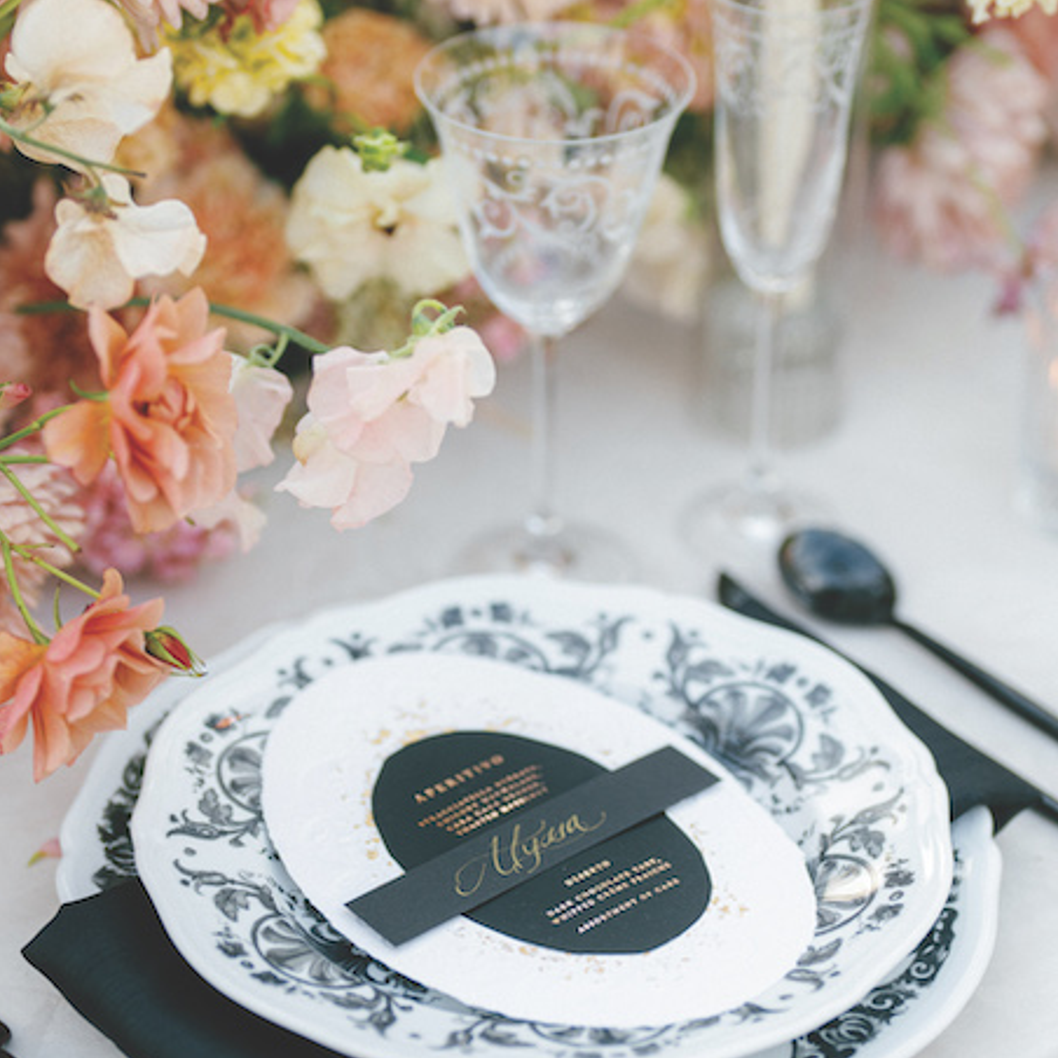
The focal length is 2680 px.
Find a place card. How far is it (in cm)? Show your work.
Pixel: (497, 771)
Edge pixels: (272, 733), (797, 958)
Apparent size = sqrt((797 - 272)^2 + (958 - 733)^2) = 571 px
Physical size: about 17.1 cm
Distance from the camera = focal length * physical size / apparent size = 2680 * 17.1 / 571 = 80.3 cm
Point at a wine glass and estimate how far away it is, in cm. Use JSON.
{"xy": [780, 188], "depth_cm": 96.4}
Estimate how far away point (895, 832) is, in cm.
80.1
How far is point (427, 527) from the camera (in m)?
1.039
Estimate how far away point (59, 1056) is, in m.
0.773
